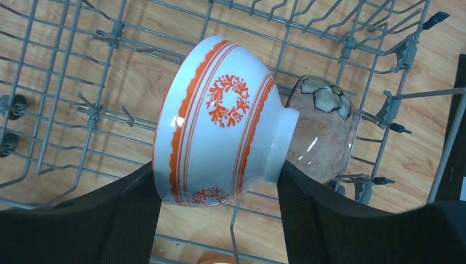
### To grasp the bowl at (227, 124), what opening width is needed, in m? Answer in JSON.
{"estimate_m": 0.07}

### depth of the bowl at (227, 124)
Report lengths in m. Answer in JSON.
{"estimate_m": 0.11}

